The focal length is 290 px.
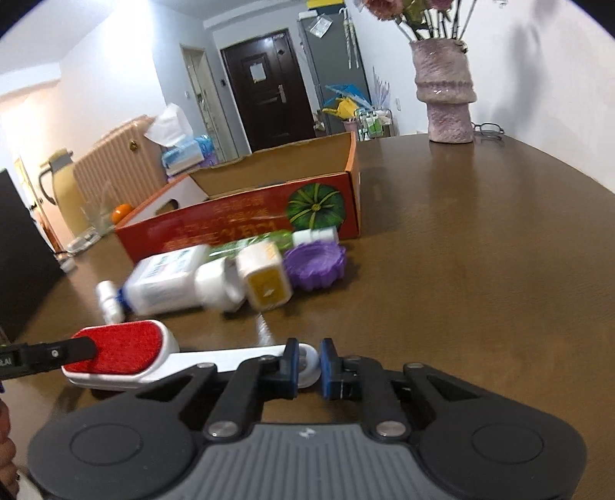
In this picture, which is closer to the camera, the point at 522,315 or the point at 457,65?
the point at 522,315

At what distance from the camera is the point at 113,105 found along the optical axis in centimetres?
208.3

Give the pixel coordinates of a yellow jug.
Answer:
(63, 189)

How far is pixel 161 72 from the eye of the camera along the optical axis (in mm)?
2058

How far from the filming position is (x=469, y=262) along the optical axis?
0.21m

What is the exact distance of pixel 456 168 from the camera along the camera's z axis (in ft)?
1.28

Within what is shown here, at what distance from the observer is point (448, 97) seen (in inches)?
17.22

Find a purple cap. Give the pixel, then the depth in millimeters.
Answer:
[315,265], 230 millimeters

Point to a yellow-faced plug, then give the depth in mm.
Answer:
[265,282], 215 mm

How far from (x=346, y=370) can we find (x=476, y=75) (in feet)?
2.99

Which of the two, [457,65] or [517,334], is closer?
[517,334]

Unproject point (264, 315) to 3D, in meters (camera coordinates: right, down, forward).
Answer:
(-0.036, 0.030, 0.226)

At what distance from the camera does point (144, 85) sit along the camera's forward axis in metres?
2.02

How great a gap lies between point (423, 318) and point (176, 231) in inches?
11.14

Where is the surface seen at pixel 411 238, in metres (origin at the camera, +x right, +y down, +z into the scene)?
(0.099, -0.039, 0.263)

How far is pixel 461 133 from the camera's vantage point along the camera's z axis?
0.49 meters

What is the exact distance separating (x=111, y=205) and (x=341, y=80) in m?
2.75

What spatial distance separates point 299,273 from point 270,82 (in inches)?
189.57

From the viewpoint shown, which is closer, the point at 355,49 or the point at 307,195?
the point at 307,195

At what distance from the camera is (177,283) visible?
23.3 cm
